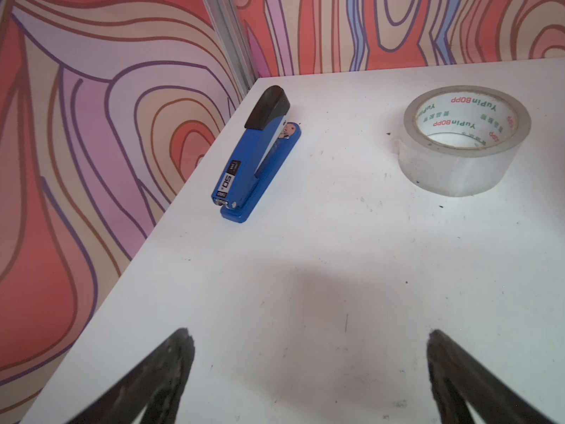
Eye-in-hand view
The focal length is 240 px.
| the stapler at column 255, row 157 camera range | 256 millimeters |
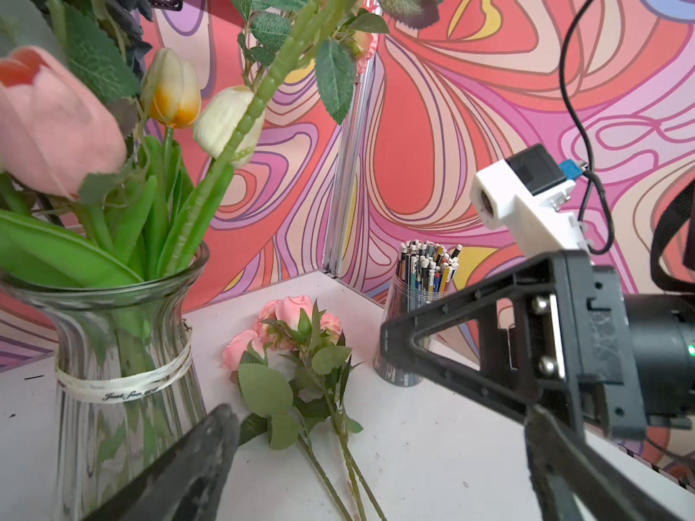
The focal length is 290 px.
| pixel column 680, row 20 camera range | 313 millimeters |
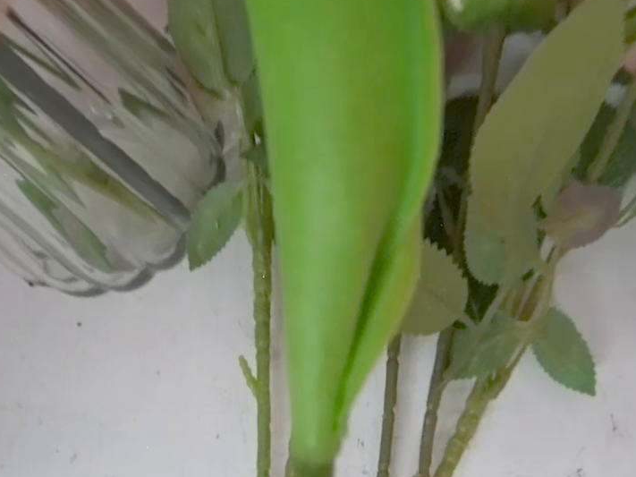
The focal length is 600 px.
| pixel column 131, row 52 camera range | 195 millimeters |
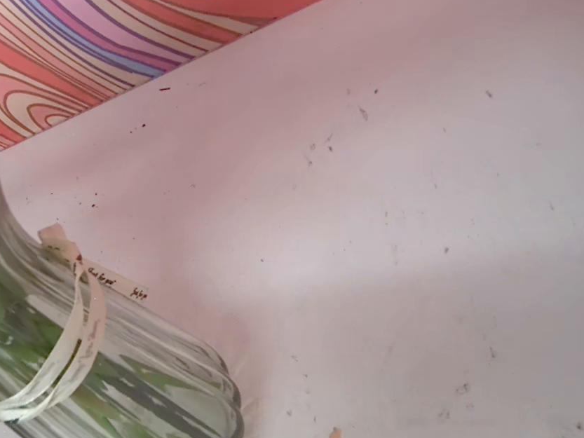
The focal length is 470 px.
| pixel column 367, row 293 camera range | 309 millimeters |
